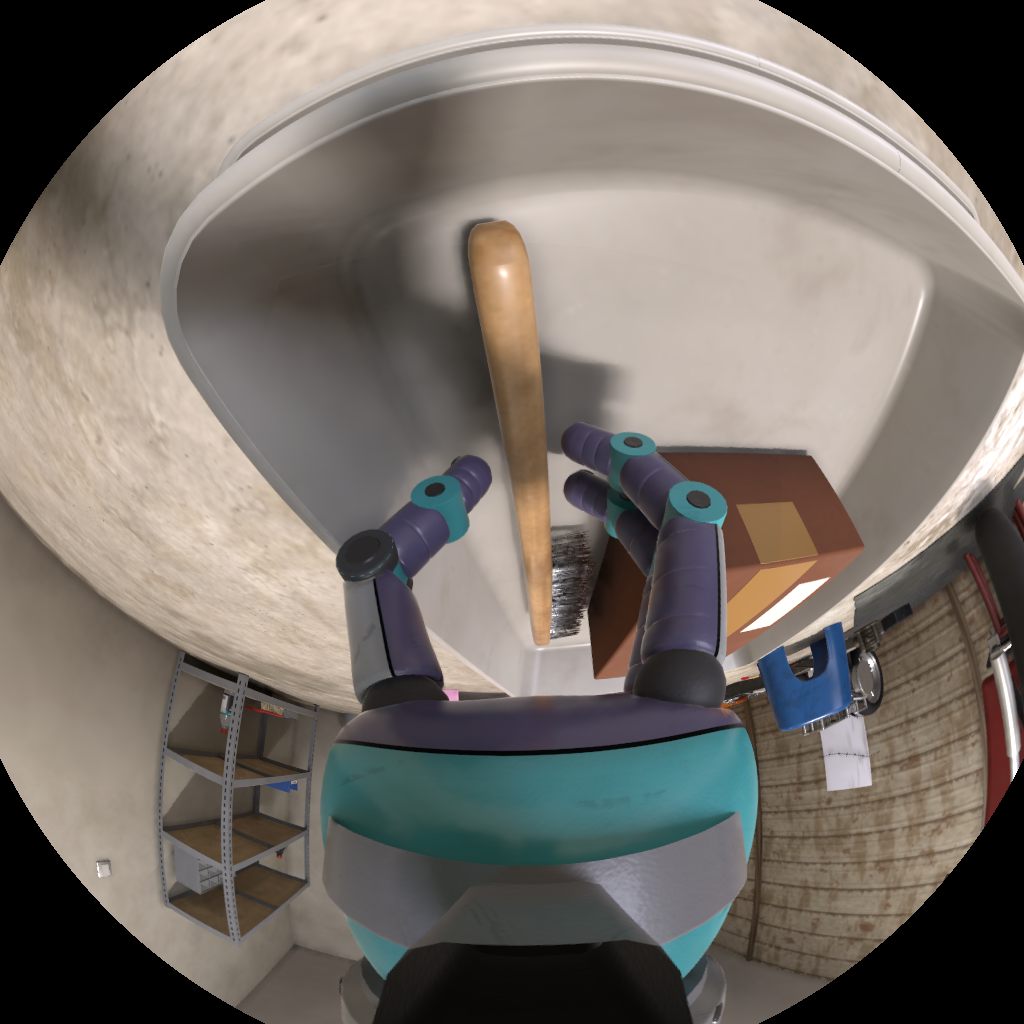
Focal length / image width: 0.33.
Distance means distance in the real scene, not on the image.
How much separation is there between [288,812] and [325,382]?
3.64 meters

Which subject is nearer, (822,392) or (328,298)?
(328,298)

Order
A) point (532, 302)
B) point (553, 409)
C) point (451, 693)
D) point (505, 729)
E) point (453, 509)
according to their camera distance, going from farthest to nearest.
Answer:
point (451, 693) > point (553, 409) > point (453, 509) > point (532, 302) > point (505, 729)

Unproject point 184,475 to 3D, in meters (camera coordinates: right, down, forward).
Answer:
(-0.214, -0.024, 0.150)

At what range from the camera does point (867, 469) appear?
0.413ft

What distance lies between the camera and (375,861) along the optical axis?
19mm

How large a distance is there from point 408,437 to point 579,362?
69 mm

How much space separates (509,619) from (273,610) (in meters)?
0.29

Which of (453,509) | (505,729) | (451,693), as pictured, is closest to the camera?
(505,729)

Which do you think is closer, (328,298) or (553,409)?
(328,298)

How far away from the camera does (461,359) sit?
0.11 meters

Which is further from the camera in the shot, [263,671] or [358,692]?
[263,671]

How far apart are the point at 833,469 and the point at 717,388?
0.12 meters

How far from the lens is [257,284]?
49 mm

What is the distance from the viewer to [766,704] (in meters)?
1.81

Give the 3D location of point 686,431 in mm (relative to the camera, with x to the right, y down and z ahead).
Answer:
(74, -34, 130)

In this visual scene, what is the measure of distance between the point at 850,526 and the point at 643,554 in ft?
0.39

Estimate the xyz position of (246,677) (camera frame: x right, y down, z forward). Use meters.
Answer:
(-1.203, 0.750, 1.095)

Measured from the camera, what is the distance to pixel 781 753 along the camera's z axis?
4.860 feet

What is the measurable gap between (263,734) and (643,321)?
296.2 centimetres

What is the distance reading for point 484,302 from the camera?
0.218 feet

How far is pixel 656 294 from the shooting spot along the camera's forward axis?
3.41 inches

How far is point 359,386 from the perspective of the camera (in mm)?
95
